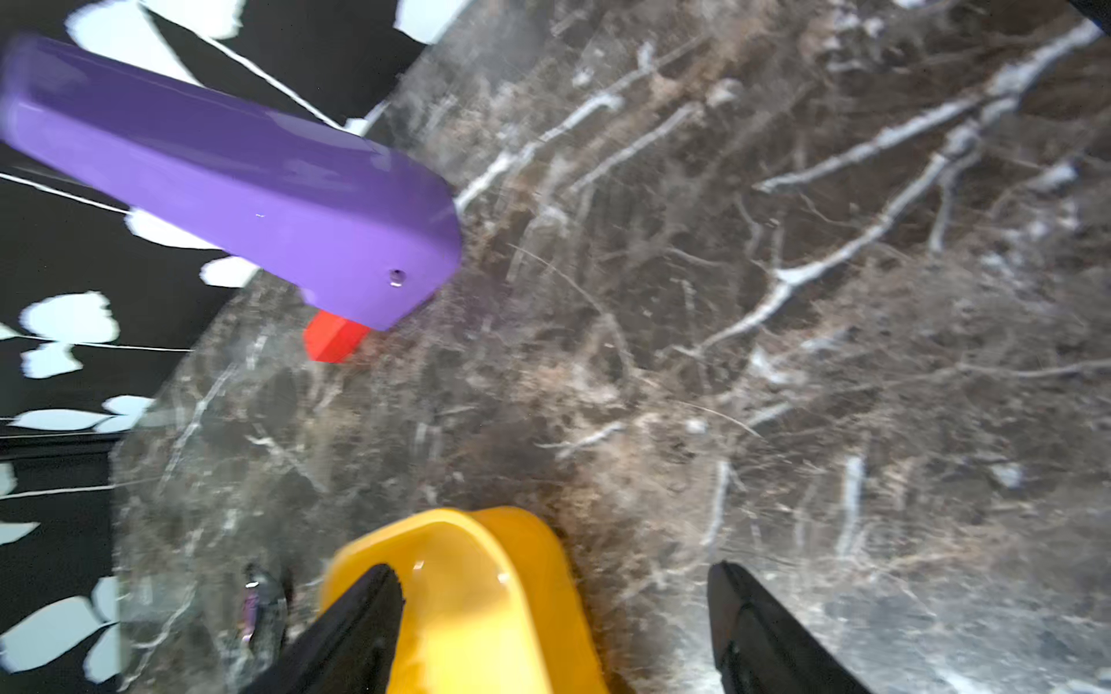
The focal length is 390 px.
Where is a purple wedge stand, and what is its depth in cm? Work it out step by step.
Pixel: (306, 198)
Endpoints: (203, 238), (254, 104)
Span in the image = sqrt((254 - 203)**2 + (238 - 104)**2) = 143 px
Real span ~ 7.6 cm
Distance from the camera = focal length * real span / span in the image = 390 * 7.6 / 143 = 20.7 cm
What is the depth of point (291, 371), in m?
0.408
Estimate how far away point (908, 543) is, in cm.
15.9
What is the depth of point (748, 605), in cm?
7.6
